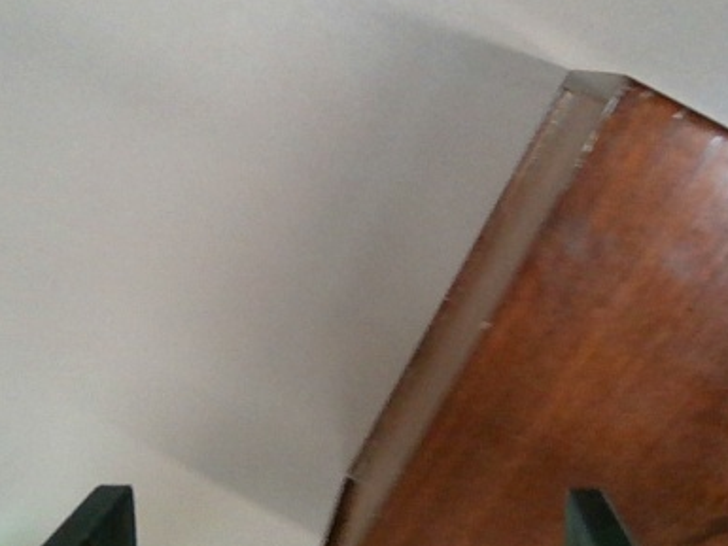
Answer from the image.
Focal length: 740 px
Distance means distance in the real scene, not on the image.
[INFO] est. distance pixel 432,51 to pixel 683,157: 24.4 centimeters
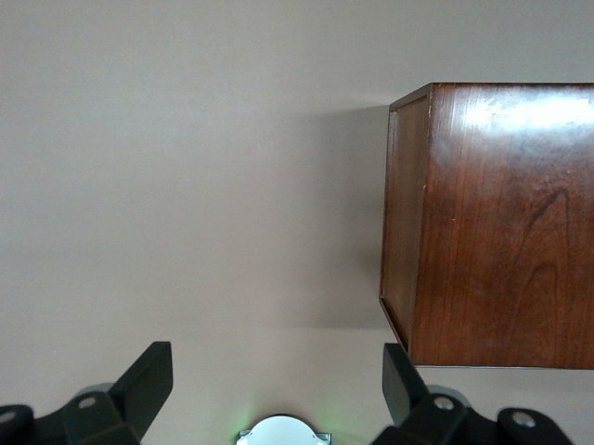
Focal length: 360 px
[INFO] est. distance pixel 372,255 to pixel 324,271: 9.1 centimeters
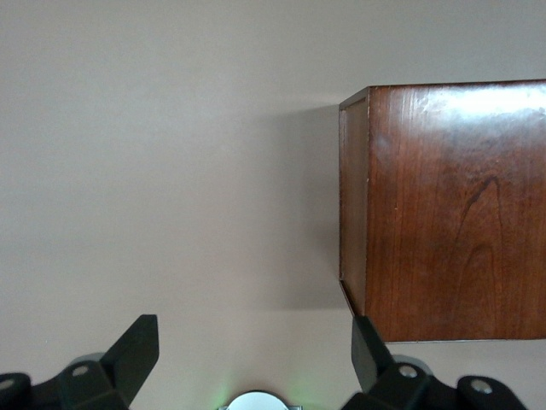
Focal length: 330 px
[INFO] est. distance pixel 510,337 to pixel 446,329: 9.1 centimeters
